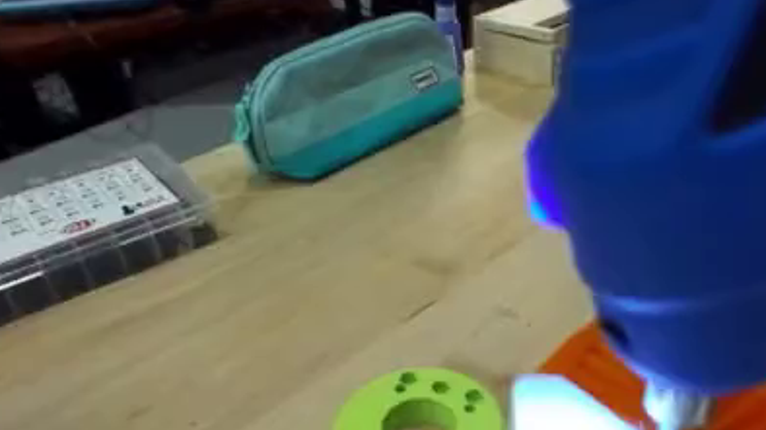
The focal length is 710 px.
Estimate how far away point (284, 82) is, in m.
0.577
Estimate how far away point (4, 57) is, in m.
1.212
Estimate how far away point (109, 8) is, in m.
1.324
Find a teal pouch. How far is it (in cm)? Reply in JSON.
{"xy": [360, 86], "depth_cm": 63.5}
